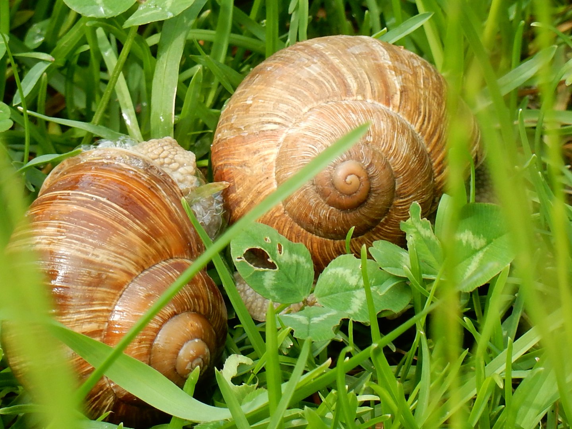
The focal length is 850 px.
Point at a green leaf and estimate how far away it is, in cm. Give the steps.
Position in the image: (141, 379)
Edge pixels: (54, 330), (222, 419)
Apparent span = √((222 - 54)² + (419 - 330)²) = 190 px
Physical span ≈ 2.6 cm
Distance = focal length · physical span / apparent span = 850 · 2.6 / 190 = 11.6 cm
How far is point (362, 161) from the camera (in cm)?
14.2
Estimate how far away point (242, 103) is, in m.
0.151
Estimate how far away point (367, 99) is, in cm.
14.5
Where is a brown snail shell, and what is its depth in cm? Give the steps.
Position in the image: (324, 115)
Edge pixels: (212, 163), (470, 120)
Apparent span = √((470 - 212)² + (163 - 120)²) = 262 px
Physical span ≈ 4.5 cm
Distance = focal length · physical span / apparent span = 850 · 4.5 / 262 = 14.6 cm
